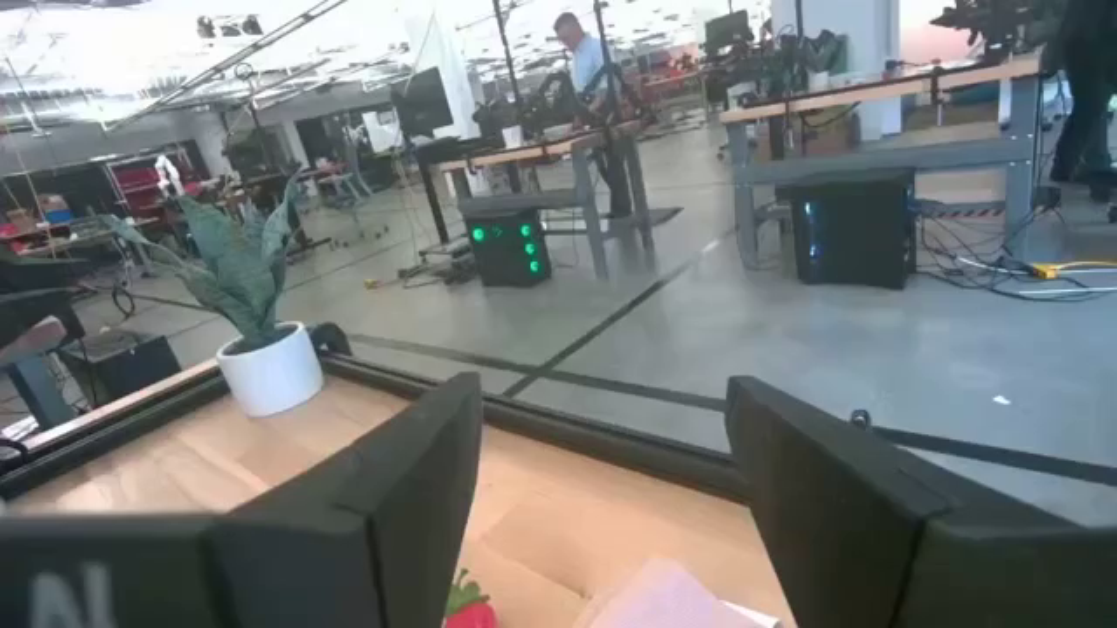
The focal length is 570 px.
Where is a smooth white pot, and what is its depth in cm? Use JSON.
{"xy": [271, 370], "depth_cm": 61.6}
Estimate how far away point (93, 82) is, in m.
3.732
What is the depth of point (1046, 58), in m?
2.455
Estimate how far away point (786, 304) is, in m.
2.709
